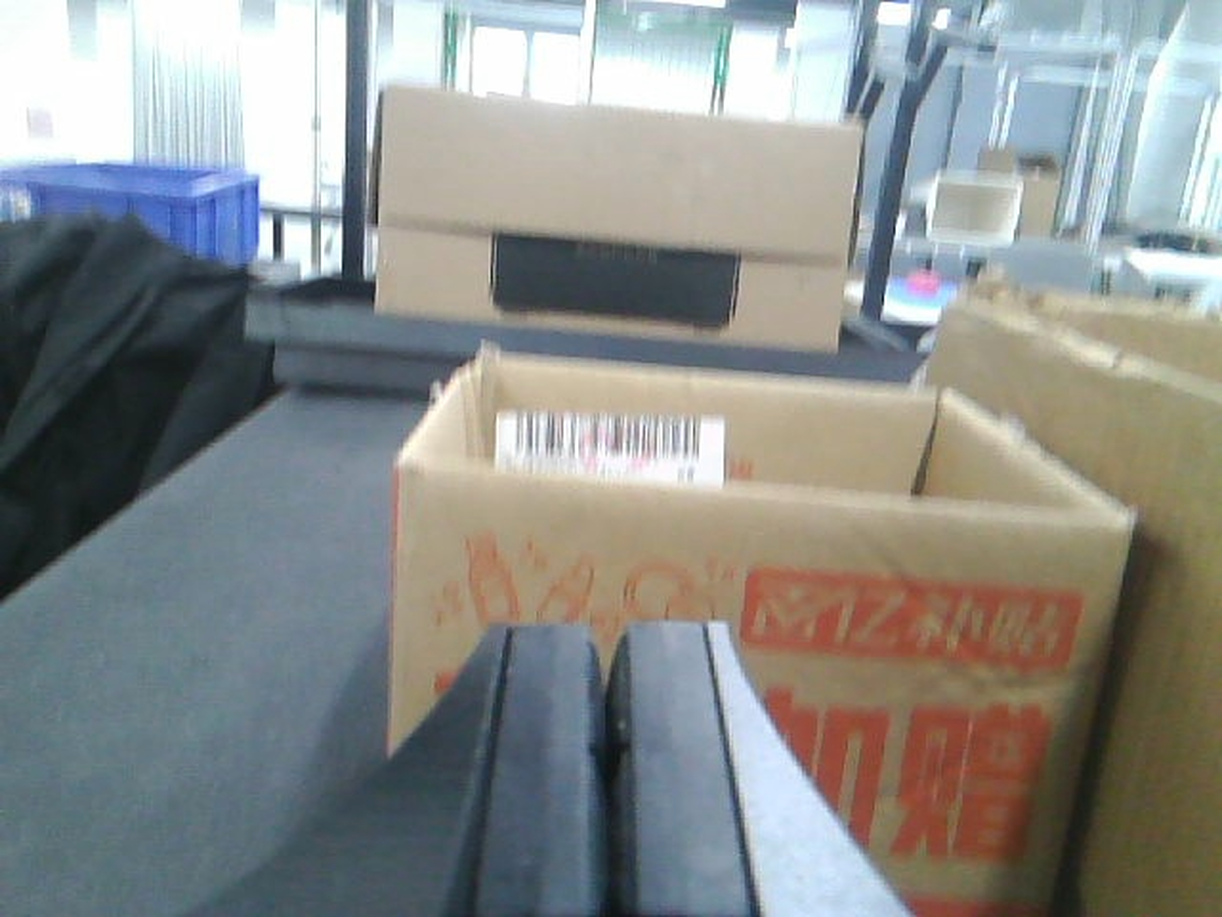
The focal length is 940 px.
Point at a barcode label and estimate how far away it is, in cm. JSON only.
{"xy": [613, 446], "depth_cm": 38.1}
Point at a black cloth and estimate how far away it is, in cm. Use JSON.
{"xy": [96, 383], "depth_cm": 88.4}
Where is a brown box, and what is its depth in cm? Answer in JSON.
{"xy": [1144, 633], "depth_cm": 26.8}
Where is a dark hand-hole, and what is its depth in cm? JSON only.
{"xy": [613, 281], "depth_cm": 93.6}
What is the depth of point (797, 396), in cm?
40.6
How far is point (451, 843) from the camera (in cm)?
6.6
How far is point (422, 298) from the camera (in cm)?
93.9
